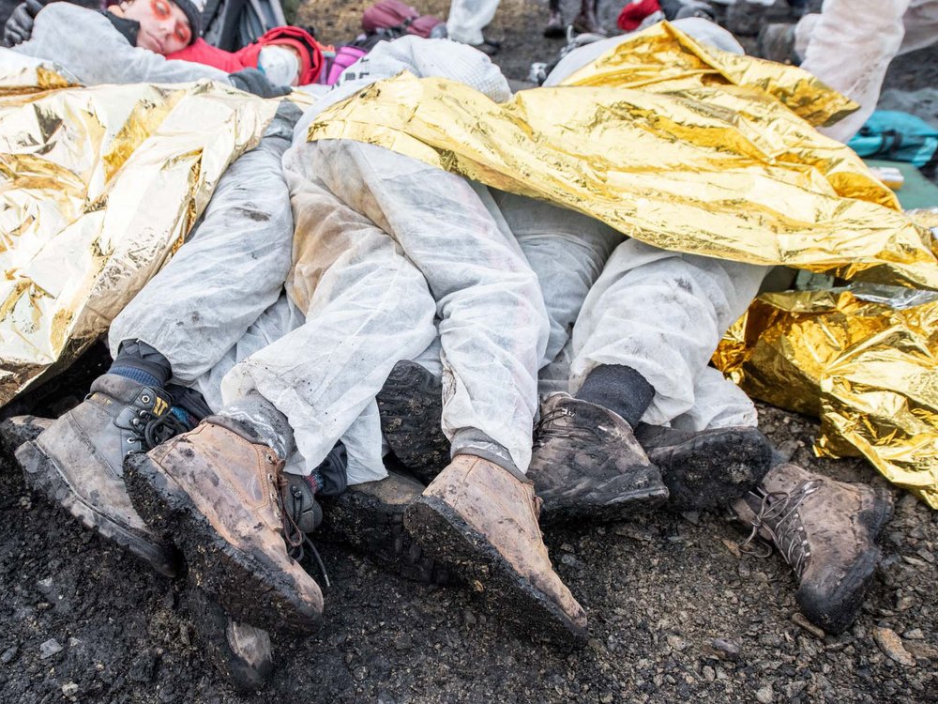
Looking through the camera, the black sock located at (618,390) is about 1.21m away.
The straight-line distance between the muddy hiking boot located at (229,524) and the boot sole located at (216,556) is 0.04m.
The distance from the camera to the muddy hiking boot located at (229,524) is 0.98m.
Pixel (257,137) is at a depth of 1.59m.
As the crow flies, the black sock located at (618,390) to the grey sock located at (263,423) is 0.48m.
Looking through the camera, the white coverall located at (398,281) is about 1.23m away.
From the look of it, pixel (395,594) is 1.18m from the camera.
